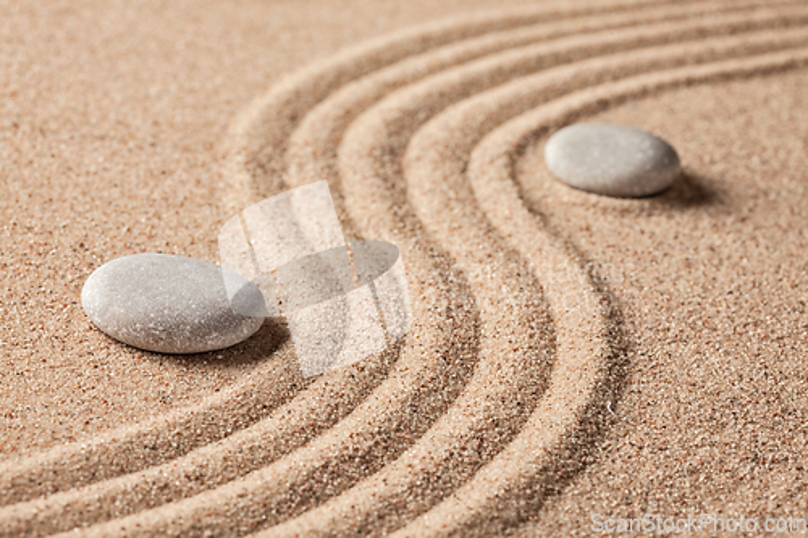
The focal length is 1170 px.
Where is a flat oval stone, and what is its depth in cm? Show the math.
Pixel: (170, 304)
Edges: (81, 293), (262, 317)
Span in pixels = √((262 − 81)² + (317 − 293)²) = 183 px
Actual span ≈ 4.4 cm
Depth = focal length × actual span ÷ span in pixels = 1170 × 4.4 ÷ 183 = 28.1 cm
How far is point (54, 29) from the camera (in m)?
0.38
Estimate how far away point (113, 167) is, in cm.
33.1
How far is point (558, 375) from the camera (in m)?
0.29
